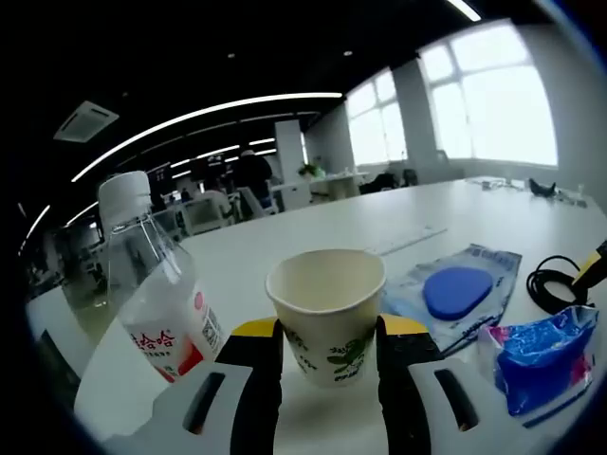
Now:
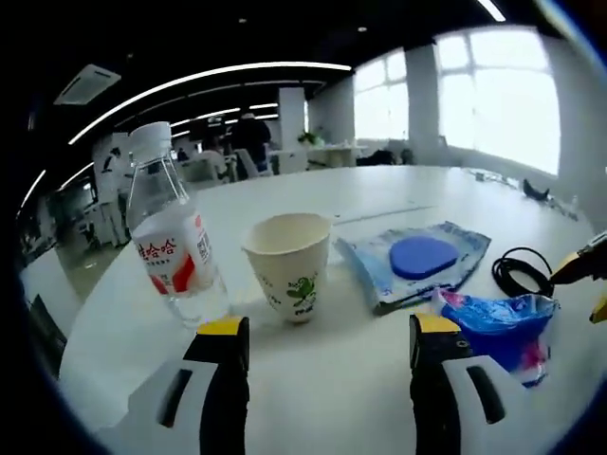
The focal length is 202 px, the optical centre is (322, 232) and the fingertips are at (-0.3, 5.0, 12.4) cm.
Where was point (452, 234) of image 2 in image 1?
[481, 258]
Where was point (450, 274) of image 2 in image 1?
[491, 305]
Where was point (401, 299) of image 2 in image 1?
[448, 347]
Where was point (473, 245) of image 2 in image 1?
[505, 265]
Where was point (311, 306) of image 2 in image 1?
[356, 370]
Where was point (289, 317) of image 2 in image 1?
[326, 383]
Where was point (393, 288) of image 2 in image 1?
[436, 336]
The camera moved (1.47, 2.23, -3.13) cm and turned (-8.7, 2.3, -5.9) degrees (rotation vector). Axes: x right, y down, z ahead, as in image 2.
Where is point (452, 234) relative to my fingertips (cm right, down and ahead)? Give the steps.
In image 1: (481, 258)
Lens distortion: too large to triangulate
Depth by eye ≈ 27.2 cm
Right of the camera ≈ 20.6 cm
Down from the camera ≈ 0.3 cm
From the fingertips = (right, down, depth) - fingertips = (20.6, 0.3, 27.2) - (-0.3, 5.0, 12.4) = (20.9, -4.7, 14.8) cm
Between the fingers? no
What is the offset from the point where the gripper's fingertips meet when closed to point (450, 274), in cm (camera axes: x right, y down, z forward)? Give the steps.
In image 1: (491, 305)
Lens distortion: too large to triangulate
Depth by eye ≈ 20.2 cm
Right of the camera ≈ 15.3 cm
Down from the camera ≈ 5.0 cm
From the fingertips = (right, down, depth) - fingertips = (15.3, 5.0, 20.2) - (-0.3, 5.0, 12.4) = (15.6, 0.0, 7.8) cm
Between the fingers? no
